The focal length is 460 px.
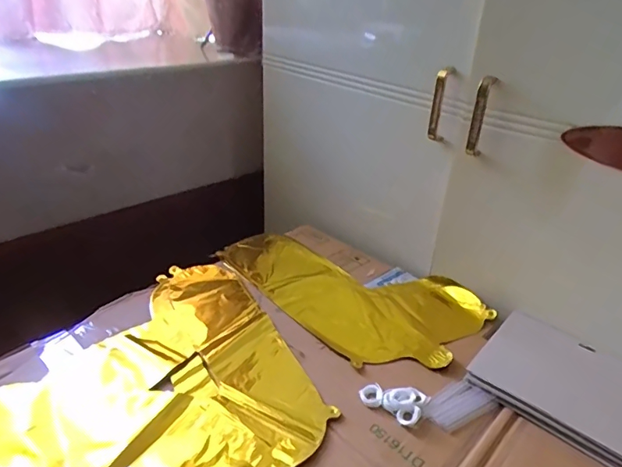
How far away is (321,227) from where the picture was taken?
128.3 centimetres

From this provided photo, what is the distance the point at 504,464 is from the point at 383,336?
209 mm

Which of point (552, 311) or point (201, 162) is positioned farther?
point (201, 162)

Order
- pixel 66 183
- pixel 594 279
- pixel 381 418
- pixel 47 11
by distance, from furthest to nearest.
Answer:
pixel 47 11
pixel 66 183
pixel 594 279
pixel 381 418

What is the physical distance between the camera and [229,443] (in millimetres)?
468

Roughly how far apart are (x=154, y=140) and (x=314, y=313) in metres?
0.580

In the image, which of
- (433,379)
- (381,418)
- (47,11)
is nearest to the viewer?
(381,418)

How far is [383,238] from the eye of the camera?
1.271 m

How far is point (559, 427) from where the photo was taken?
52.5 cm

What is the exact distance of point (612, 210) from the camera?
23.97 inches

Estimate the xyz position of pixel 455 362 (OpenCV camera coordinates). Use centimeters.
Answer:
(18.4, 16.4, 59.0)

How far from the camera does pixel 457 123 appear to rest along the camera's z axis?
2.181 feet

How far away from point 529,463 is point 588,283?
28.5 cm

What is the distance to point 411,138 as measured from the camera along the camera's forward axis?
46.84 inches

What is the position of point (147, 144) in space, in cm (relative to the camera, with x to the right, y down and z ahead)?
(-35.2, -19.1, 100.0)

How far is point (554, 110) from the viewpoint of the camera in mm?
649

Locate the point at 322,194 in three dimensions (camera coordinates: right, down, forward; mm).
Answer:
(32, -104, 1253)

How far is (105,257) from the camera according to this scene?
106.9cm

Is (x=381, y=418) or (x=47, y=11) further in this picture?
(x=47, y=11)

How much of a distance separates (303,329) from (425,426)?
0.203 metres

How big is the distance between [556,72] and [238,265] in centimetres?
55.6

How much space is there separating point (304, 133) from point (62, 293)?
26.38 inches

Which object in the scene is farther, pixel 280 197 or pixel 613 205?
pixel 280 197
